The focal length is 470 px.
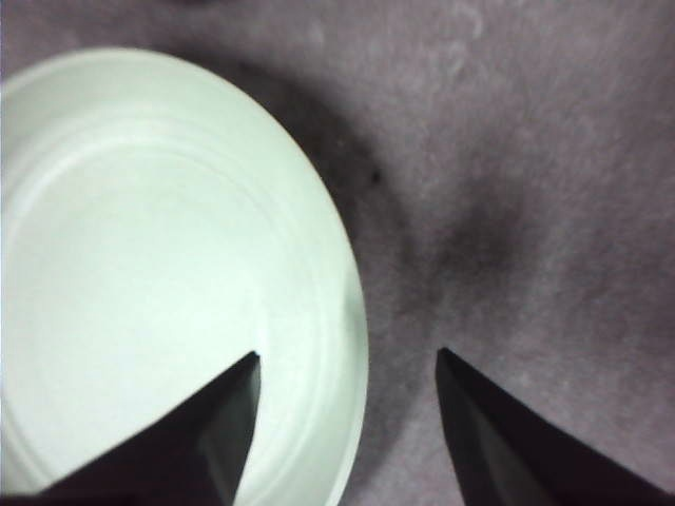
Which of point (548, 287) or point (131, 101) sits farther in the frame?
point (131, 101)

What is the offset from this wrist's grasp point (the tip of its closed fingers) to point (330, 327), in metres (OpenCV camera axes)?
(-0.006, -0.004, 0.034)

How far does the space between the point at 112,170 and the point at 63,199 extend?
26mm

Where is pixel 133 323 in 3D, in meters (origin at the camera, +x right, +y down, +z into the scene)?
(-0.083, 0.028, 0.186)

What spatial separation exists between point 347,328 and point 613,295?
0.08 metres

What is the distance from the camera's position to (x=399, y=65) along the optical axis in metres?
0.16

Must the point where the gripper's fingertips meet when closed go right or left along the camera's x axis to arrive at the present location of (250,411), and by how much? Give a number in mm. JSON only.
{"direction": "left", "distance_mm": 23}

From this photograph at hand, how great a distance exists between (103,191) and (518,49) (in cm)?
16.0

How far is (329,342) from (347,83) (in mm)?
89

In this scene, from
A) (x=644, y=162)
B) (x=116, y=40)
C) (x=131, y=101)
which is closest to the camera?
(x=644, y=162)

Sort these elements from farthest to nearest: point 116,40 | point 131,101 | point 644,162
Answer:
point 116,40 > point 131,101 > point 644,162

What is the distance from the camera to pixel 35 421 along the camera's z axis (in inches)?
7.86

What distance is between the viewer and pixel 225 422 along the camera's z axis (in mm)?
95

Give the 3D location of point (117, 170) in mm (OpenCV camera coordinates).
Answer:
(-89, -32, 187)

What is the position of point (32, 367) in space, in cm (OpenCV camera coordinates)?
(-13.2, 4.9, 20.0)

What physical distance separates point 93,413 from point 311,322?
102 millimetres

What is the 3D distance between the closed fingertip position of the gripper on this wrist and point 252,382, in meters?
0.03

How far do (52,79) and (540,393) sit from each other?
0.650 feet

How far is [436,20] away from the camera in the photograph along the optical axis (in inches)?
6.21

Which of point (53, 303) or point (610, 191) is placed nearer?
point (610, 191)

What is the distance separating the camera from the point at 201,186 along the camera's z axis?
178mm

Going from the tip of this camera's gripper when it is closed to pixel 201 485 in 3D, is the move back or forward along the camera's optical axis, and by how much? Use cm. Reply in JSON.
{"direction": "back", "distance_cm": 3.7}

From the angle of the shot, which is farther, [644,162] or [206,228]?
[206,228]

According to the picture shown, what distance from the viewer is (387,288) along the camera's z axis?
6.35 inches

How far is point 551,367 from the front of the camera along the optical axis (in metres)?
0.15

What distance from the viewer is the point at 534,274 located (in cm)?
14.8

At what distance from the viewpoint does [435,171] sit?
157 millimetres
